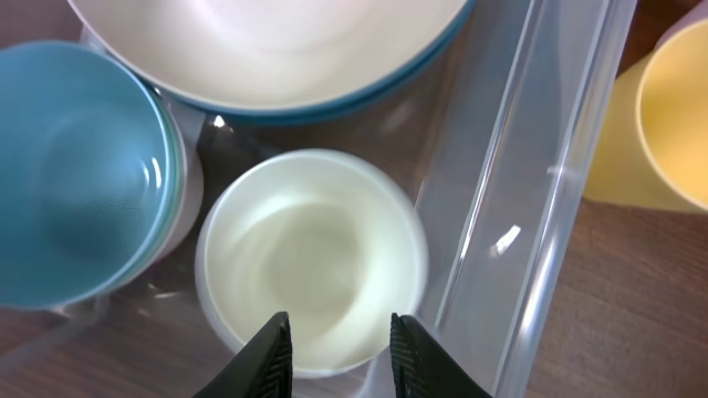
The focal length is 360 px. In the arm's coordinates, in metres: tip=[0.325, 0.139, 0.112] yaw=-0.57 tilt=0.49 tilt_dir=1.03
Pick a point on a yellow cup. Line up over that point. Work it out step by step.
Yellow cup: at (649, 160)
Where the gripper would land: (354, 268)
Offset right in the picture ≈ 0.111 m
Offset up in the picture ≈ 0.052 m
Picture right, in the arm's axes = (cos(yaw), sin(yaw)) = (cos(-0.57), sin(-0.57)) = (0.842, -0.540)
Picture up, in the arm's axes = (-sin(yaw), cos(yaw)) = (0.540, 0.842)
Move = offset right · picture right + offset up · picture up = 0.111 · (0.842, -0.540) + 0.052 · (0.540, 0.842) = (0.122, -0.016) m
Target = tip + move = (0.325, 0.139) + (0.122, -0.016) = (0.447, 0.123) m
Length of the move = √(0.122² + (-0.016)²) = 0.123 m
Lined up before the move (within 0.02 m)? 0.123 ≥ 0.02, so no
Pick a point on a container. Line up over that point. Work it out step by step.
Container: at (480, 136)
Where the gripper would land: (354, 268)
Offset right in the picture ≈ 0.077 m
Offset up in the picture ≈ 0.082 m
Picture right, in the arm's axes = (cos(yaw), sin(yaw)) = (cos(-0.57), sin(-0.57)) = (0.842, -0.540)
Picture up, in the arm's axes = (-sin(yaw), cos(yaw)) = (0.540, 0.842)
Move = offset right · picture right + offset up · picture up = 0.077 · (0.842, -0.540) + 0.082 · (0.540, 0.842) = (0.109, 0.027) m
Target = tip + move = (0.325, 0.139) + (0.109, 0.027) = (0.434, 0.166) m
Length of the move = √(0.109² + 0.027²) = 0.112 m
Lined up before the move (within 0.02 m)? 0.112 ≥ 0.02, so no
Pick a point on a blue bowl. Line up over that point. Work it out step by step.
Blue bowl: at (86, 150)
Where the gripper would land: (354, 268)
Offset right in the picture ≈ -0.150 m
Offset up in the picture ≈ 0.067 m
Picture right, in the arm's axes = (cos(yaw), sin(yaw)) = (cos(-0.57), sin(-0.57)) = (0.842, -0.540)
Picture up, in the arm's axes = (-sin(yaw), cos(yaw)) = (0.540, 0.842)
Move = offset right · picture right + offset up · picture up = -0.150 · (0.842, -0.540) + 0.067 · (0.540, 0.842) = (-0.090, 0.137) m
Target = tip + move = (0.325, 0.139) + (-0.090, 0.137) = (0.235, 0.276) m
Length of the move = √((-0.090)² + 0.137²) = 0.164 m
Lined up before the move (within 0.02 m)? 0.164 ≥ 0.02, so no
